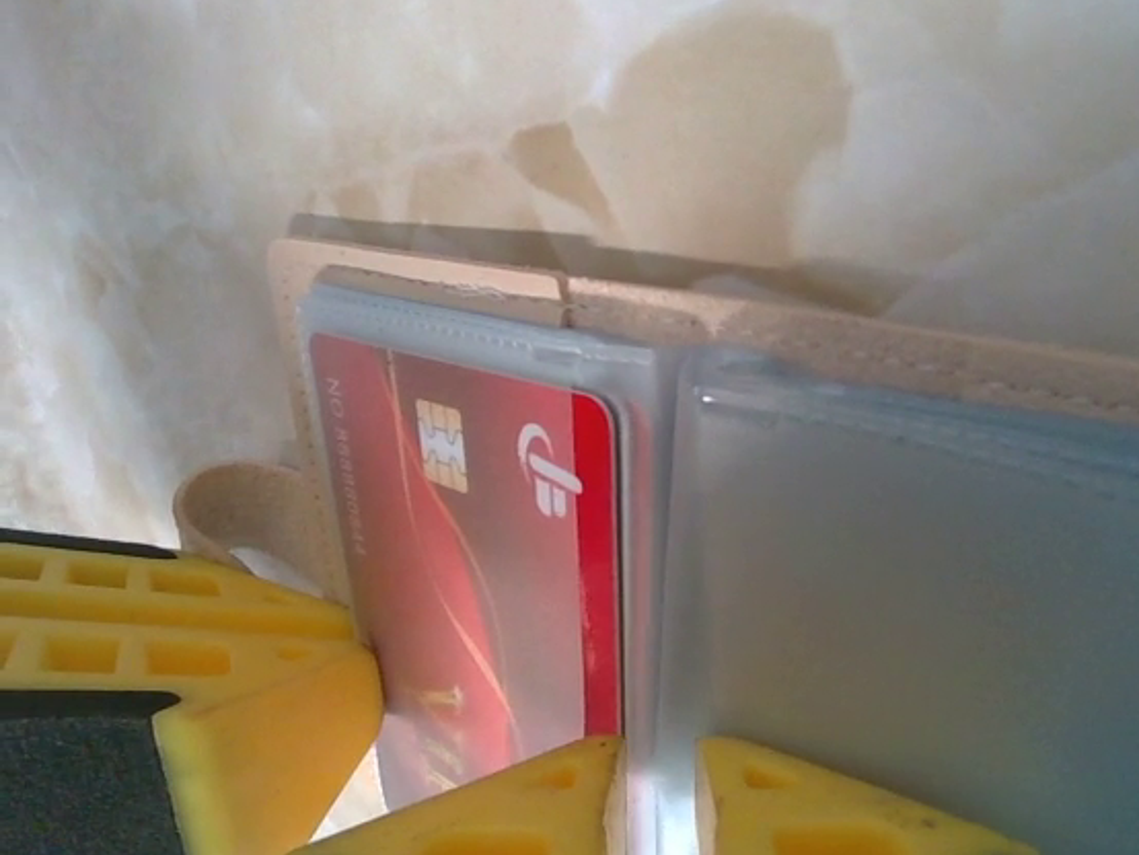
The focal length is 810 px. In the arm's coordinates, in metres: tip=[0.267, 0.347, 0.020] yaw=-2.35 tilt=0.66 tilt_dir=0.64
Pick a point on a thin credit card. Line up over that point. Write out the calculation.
Thin credit card: at (473, 475)
Going straight down, the gripper lands at: (664, 773)
Error right in the picture ≈ -0.027 m
Error up in the picture ≈ 0.031 m
Picture right, in the arm's axes = (cos(yaw), sin(yaw)) = (cos(-2.35), sin(-2.35)) = (-0.703, -0.711)
Picture up, in the arm's axes = (-sin(yaw), cos(yaw)) = (0.711, -0.703)
Move = error right × picture right + error up × picture up = -0.027 × (-0.703, -0.711) + 0.031 × (0.711, -0.703) = (0.041, -0.003) m
New position = tip + move = (0.267, 0.347) + (0.041, -0.003) = (0.308, 0.344) m
Length of the move = √(0.041² + (-0.003)²) = 0.041 m
Lined up before moving (within 0.02 m)? 0.041 ≥ 0.02, so no
